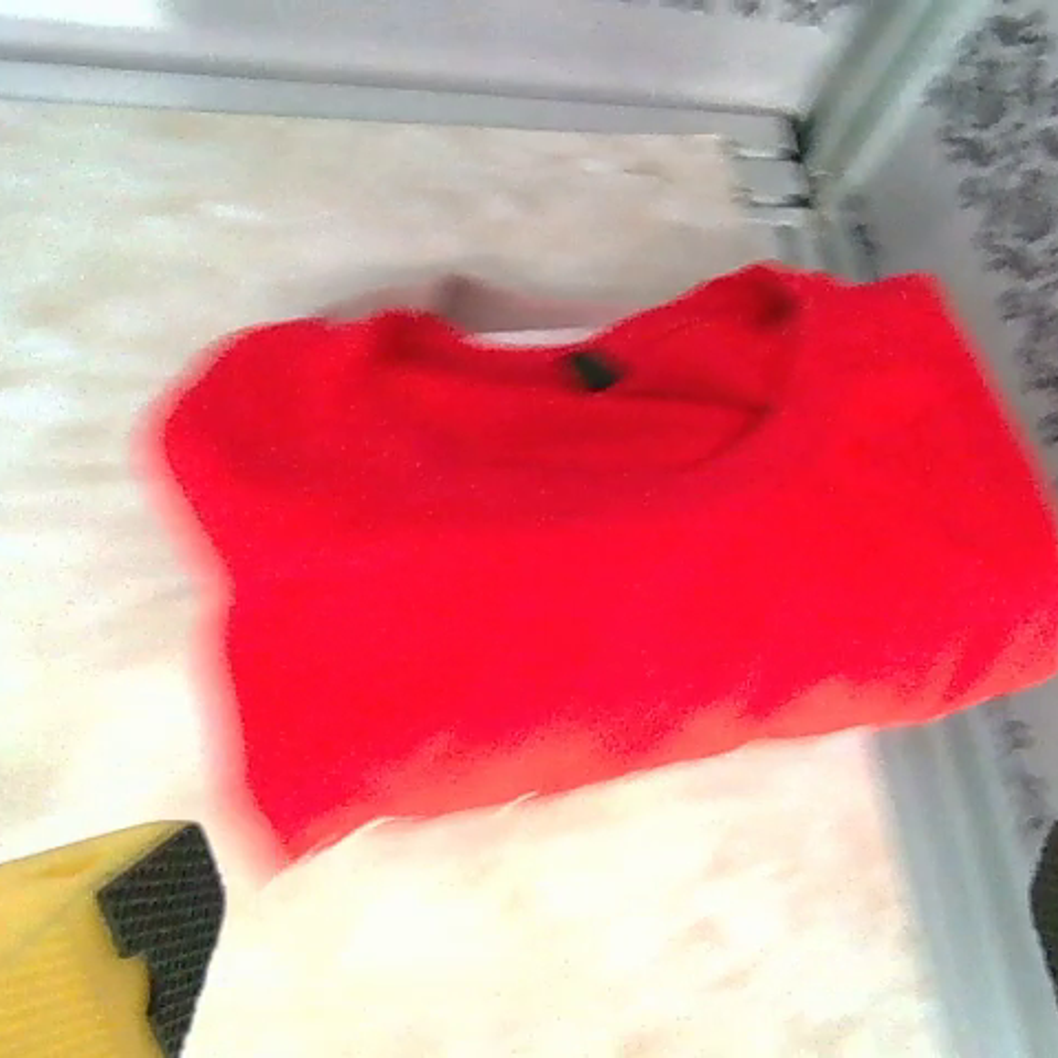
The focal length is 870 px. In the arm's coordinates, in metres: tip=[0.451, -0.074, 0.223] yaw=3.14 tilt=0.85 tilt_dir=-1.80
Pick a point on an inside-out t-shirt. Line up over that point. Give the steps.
Inside-out t-shirt: pixel (624, 574)
Where the gripper would land: (467, 870)
Error right in the image ~ 0.035 m
Error up in the image ~ 0.080 m
Image right, in the arm's axes = (cos(yaw), sin(yaw)) = (cos(3.14), sin(3.14)) = (-1.000, 0.002)
Image up, in the arm's axes = (-sin(yaw), cos(yaw)) = (-0.002, -1.000)
Move = error right * image right + error up * image up = 0.035 * (-1.000, 0.002) + 0.080 * (-0.002, -1.000) = (-0.035, -0.080) m
New position = tip + move = (0.451, -0.074) + (-0.035, -0.080) = (0.416, -0.154) m
Distance to move = sqrt((-0.035)**2 + (-0.080)**2) = 0.087 m
Lined up before the move (within 0.02 m)? 0.087 >= 0.02, so no
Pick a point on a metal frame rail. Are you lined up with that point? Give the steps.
Metal frame rail: pixel (957, 838)
Where the gripper would land: (467, 870)
Error right in the image ~ 0.198 m
Error up in the image ~ 0.010 m
Image right, in the arm's axes = (cos(yaw), sin(yaw)) = (cos(3.14), sin(3.14)) = (-1.000, 0.002)
Image up, in the arm's axes = (-sin(yaw), cos(yaw)) = (-0.002, -1.000)
Move = error right * image right + error up * image up = 0.198 * (-1.000, 0.002) + 0.010 * (-0.002, -1.000) = (-0.198, -0.010) m
New position = tip + move = (0.451, -0.074) + (-0.198, -0.010) = (0.253, -0.084) m
Distance to move = sqrt((-0.198)**2 + (-0.010)**2) = 0.198 m
Lined up (within 0.02 m)? 0.198 >= 0.02, so no
